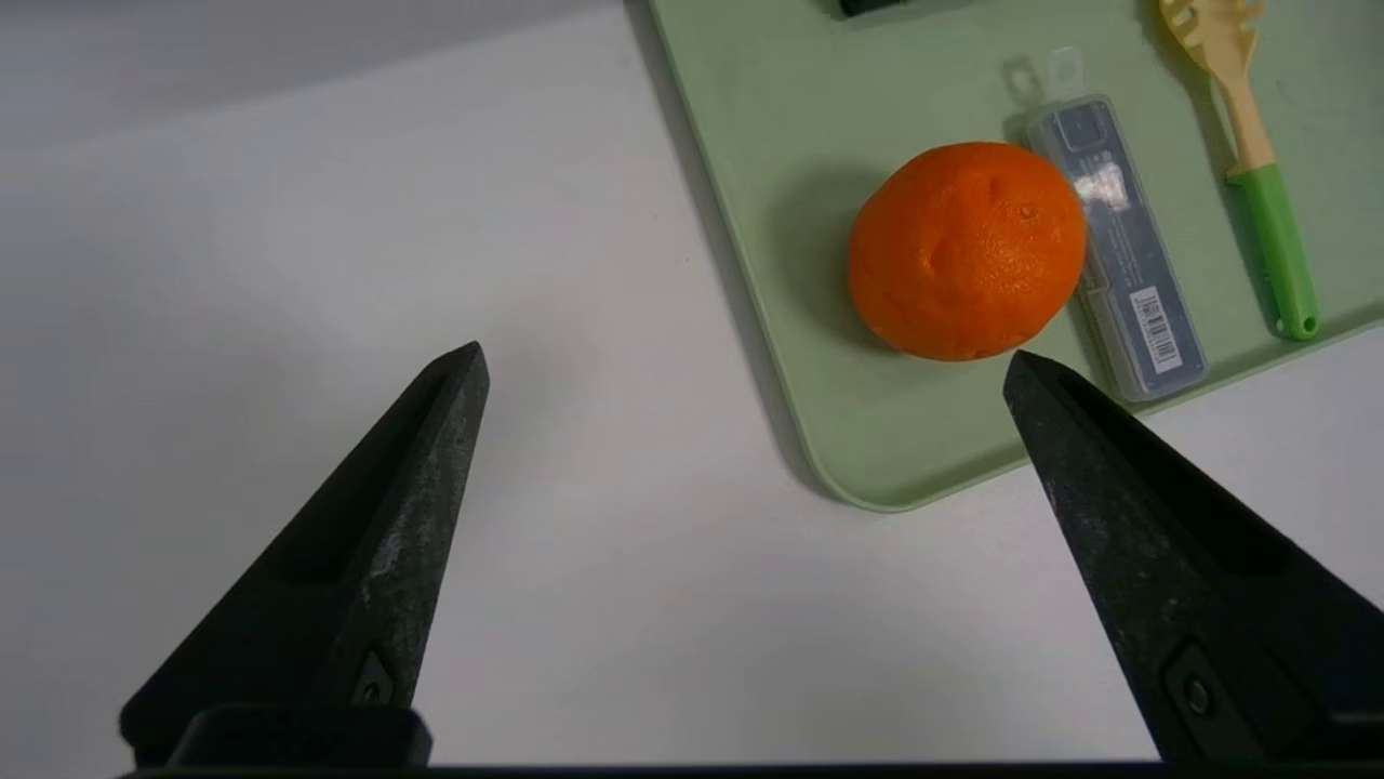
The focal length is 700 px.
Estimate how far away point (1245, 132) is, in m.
0.292
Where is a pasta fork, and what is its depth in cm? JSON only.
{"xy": [1254, 142], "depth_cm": 29.3}
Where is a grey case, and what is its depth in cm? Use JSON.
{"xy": [1125, 242], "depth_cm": 27.8}
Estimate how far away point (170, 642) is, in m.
0.235
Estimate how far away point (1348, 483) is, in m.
0.306
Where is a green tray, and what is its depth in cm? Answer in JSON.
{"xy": [780, 163], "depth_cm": 27.6}
